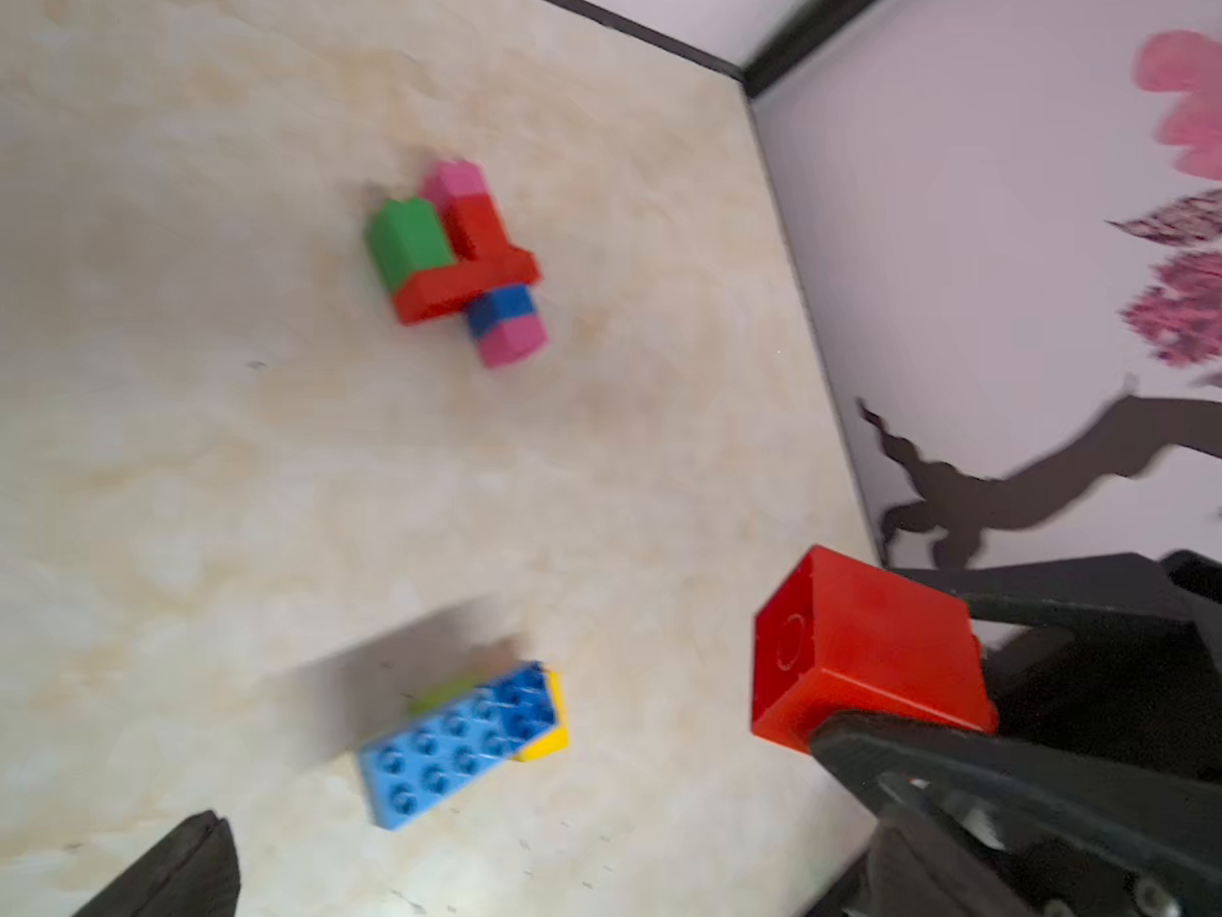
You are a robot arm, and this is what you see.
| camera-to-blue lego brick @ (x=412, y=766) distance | 11 inches |
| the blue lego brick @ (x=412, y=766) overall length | 4 inches |
